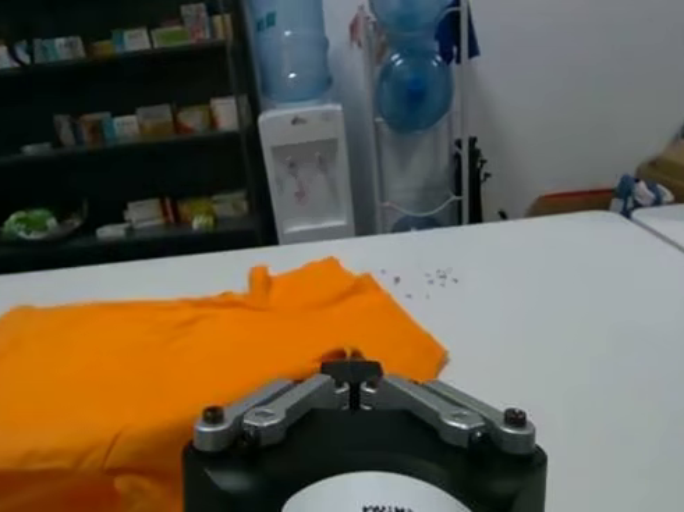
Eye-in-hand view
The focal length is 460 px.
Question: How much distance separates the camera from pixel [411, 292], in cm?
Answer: around 54.0 centimetres

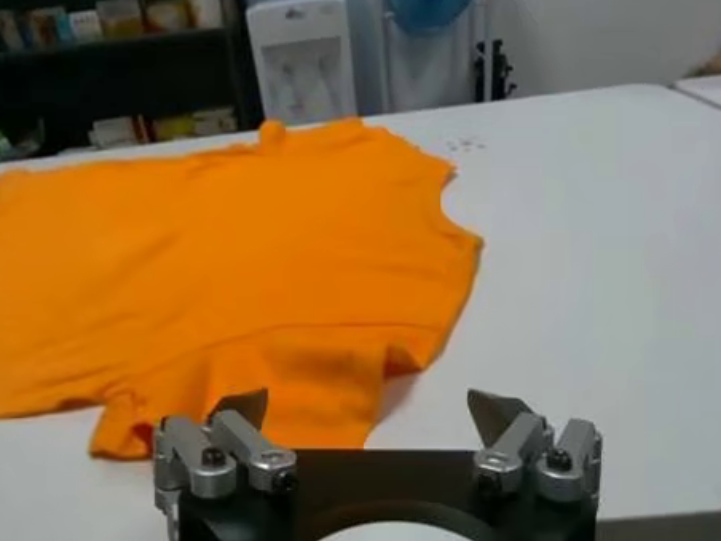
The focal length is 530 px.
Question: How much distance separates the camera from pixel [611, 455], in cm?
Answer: around 23.1 centimetres

